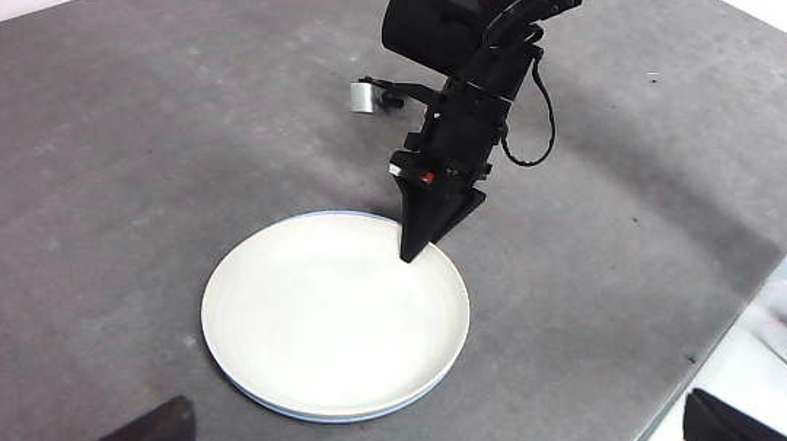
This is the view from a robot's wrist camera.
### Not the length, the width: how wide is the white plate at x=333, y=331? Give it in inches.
Probably around 8.1 inches.

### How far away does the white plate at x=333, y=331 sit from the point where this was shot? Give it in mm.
Around 522 millimeters.

